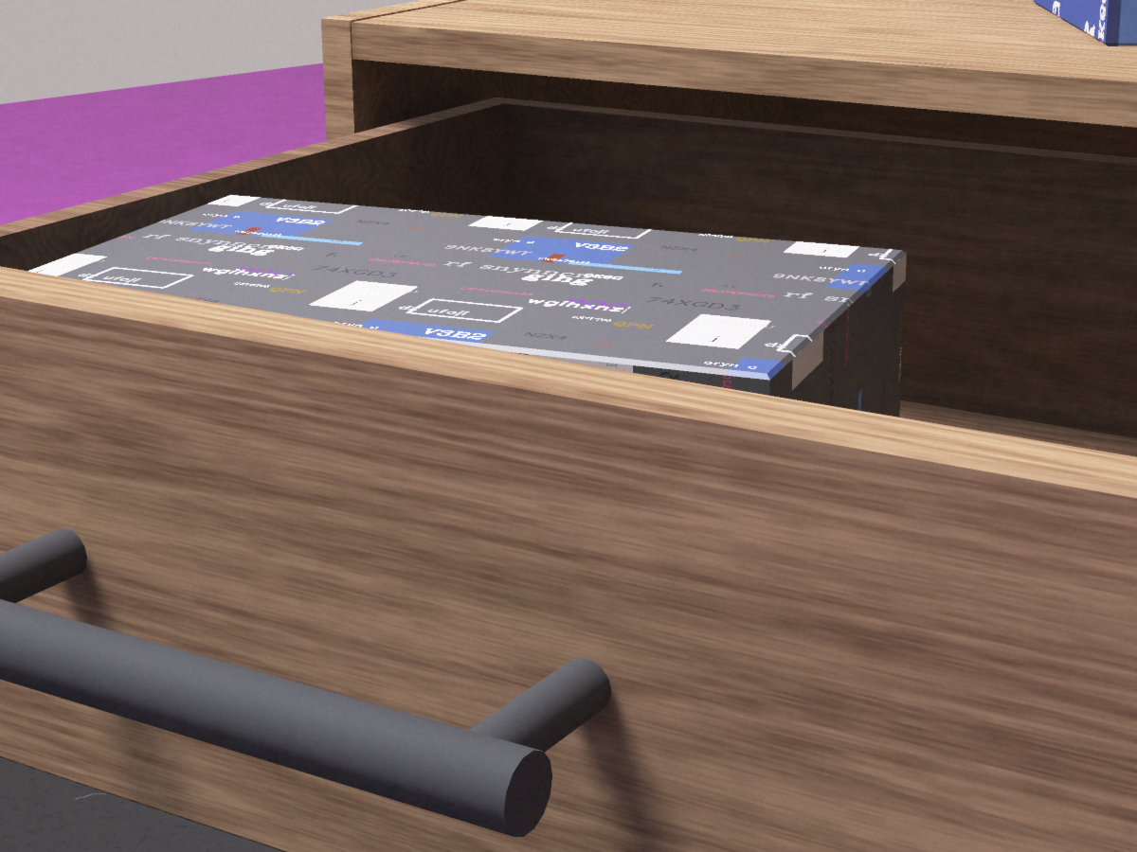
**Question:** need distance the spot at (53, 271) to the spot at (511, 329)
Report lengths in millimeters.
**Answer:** ~103 millimeters

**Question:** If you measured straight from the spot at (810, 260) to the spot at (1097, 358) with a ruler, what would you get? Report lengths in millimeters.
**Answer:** ~122 millimeters

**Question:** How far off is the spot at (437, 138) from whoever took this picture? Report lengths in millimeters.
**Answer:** ~557 millimeters

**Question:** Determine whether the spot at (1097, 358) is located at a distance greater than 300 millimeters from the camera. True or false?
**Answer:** True

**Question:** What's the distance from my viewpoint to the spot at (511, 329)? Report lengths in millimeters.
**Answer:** ~372 millimeters

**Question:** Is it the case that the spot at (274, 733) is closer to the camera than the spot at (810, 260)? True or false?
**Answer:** True

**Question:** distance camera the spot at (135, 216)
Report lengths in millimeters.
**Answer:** ~463 millimeters

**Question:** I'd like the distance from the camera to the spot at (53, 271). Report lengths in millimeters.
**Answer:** ~416 millimeters

